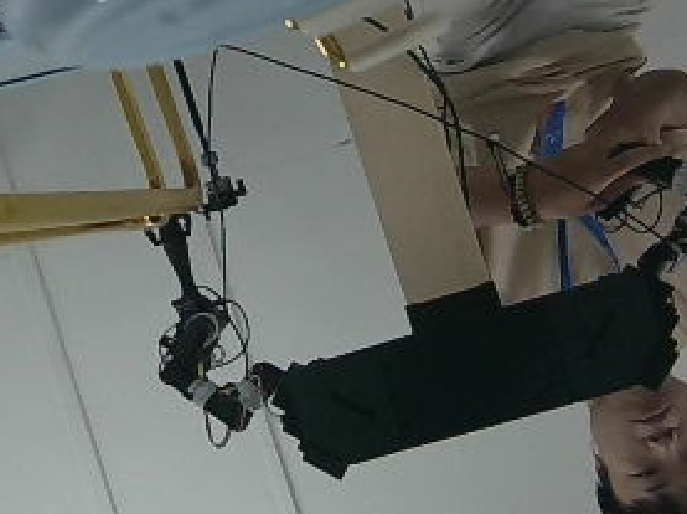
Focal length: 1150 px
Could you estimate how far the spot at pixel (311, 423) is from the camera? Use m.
1.27 m
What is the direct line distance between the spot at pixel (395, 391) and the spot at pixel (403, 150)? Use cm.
26 cm
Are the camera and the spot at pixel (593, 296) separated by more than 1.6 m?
No
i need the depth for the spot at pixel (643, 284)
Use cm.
126 cm
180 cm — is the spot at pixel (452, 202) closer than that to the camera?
Yes
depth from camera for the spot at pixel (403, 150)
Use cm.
127 cm
